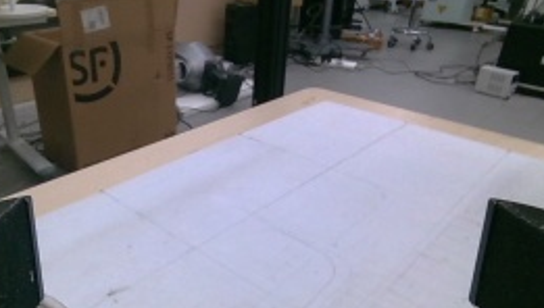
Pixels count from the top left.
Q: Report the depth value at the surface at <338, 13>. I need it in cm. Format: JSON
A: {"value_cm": 444.6}
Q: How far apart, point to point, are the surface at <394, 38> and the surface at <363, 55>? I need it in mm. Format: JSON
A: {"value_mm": 725}
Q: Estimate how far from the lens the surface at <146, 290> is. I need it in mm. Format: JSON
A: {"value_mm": 306}
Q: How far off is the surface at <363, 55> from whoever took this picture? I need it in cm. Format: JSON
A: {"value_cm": 402.4}
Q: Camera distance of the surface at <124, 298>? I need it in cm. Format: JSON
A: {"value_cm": 29.6}
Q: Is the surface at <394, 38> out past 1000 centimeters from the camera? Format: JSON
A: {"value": false}
